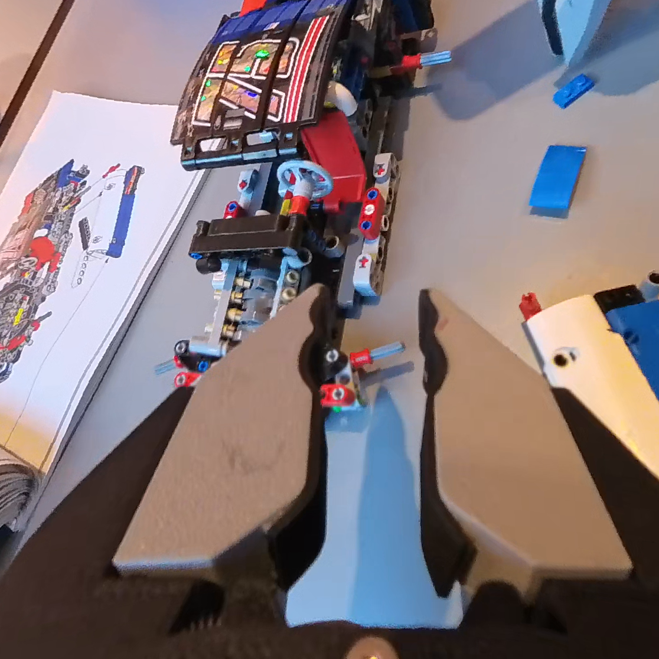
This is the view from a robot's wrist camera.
The distance from the camera to the spot at [593, 566] is 2.3 inches.
The picture puts the spot at [590, 540] at a depth of 2.5 inches.
Between the spot at [107, 240] and the spot at [215, 136], the one more in the foreground is the spot at [215, 136].
The spot at [130, 232] is at a depth of 12.4 inches.
Measured from the camera, the spot at [481, 178] is 8.7 inches away.
The spot at [590, 540] and the spot at [107, 240] are 12.9 inches apart.
